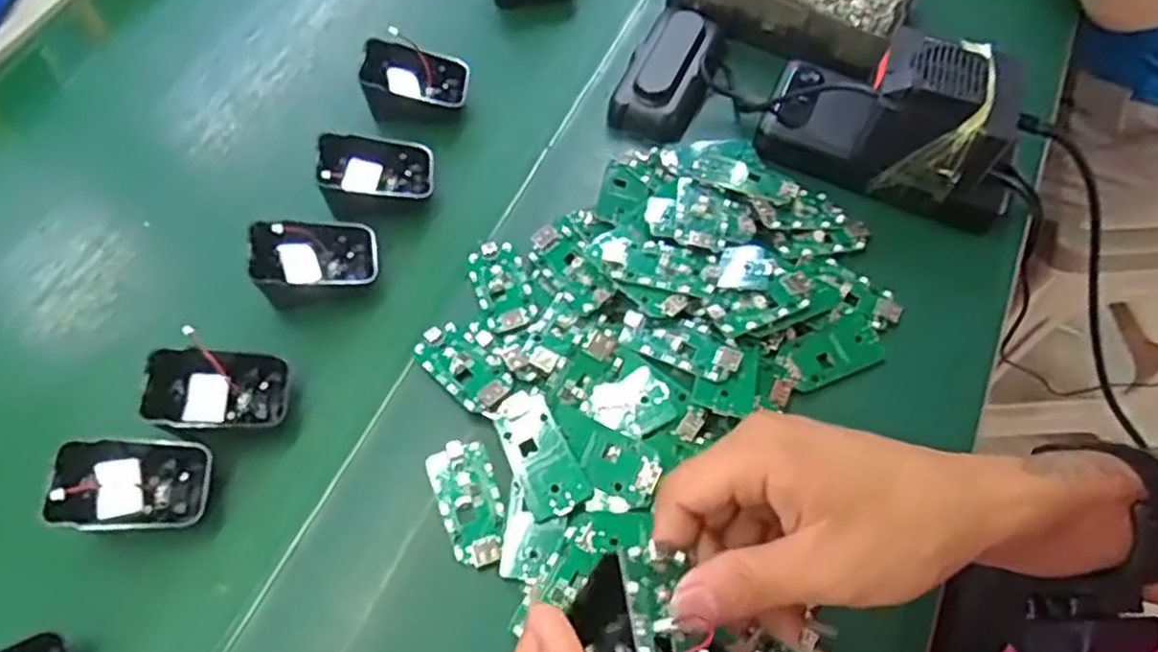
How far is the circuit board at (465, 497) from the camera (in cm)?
38.1
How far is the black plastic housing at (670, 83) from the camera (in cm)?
50.8
